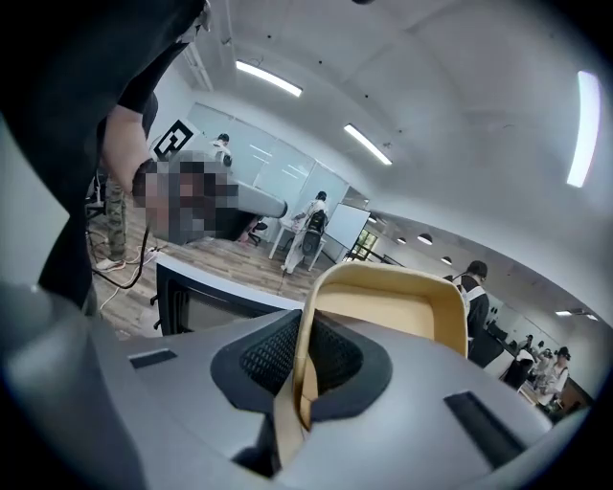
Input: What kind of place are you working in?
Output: You are in a large indoor room that looks like an office or lab, with a wood-look floor.
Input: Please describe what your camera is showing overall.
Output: You have a wide, tilted view of a busy indoor space, with a tan open container right at your gripper. A person in dark clothing is close by on the left, with a pixelated patch covering the area near their hand. Several other people are farther back, near glass panels, a whiteboard and desks.
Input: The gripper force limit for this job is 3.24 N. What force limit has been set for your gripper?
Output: 3.24 N
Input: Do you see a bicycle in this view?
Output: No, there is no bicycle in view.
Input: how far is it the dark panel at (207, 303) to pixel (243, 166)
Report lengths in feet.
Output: 12.2 ft.
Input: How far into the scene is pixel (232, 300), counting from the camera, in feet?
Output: 0.8 ft.
